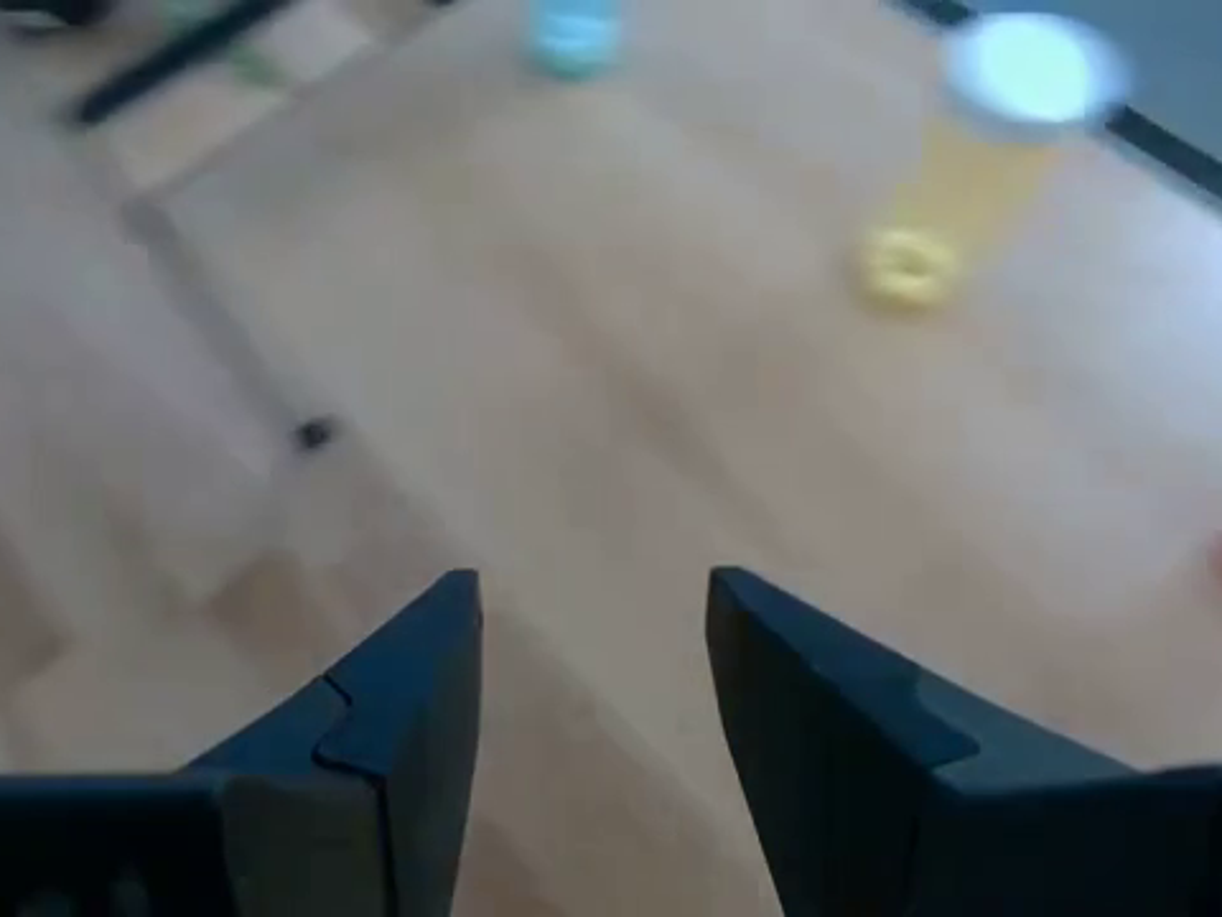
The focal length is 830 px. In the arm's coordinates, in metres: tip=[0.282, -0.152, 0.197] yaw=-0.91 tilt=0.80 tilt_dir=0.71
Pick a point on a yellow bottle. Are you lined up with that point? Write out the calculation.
Yellow bottle: at (1037, 80)
Where the gripper would land, going straight down: (599, 684)
Offset right in the image ≈ 0.077 m
Offset up in the image ≈ 0.091 m
Image right, in the arm's axes = (cos(yaw), sin(yaw)) = (cos(-0.91), sin(-0.91)) = (0.614, -0.790)
Image up, in the arm's axes = (-sin(yaw), cos(yaw)) = (0.790, 0.614)
Move = offset right · image right + offset up · image up = 0.077 · (0.614, -0.790) + 0.091 · (0.790, 0.614) = (0.119, -0.005) m
Target = tip + move = (0.282, -0.152) + (0.119, -0.005) = (0.401, -0.157) m
Distance to move = √(0.119² + (-0.005)²) = 0.119 m
Lined up (within 0.02 m)? 0.119 ≥ 0.02, so no
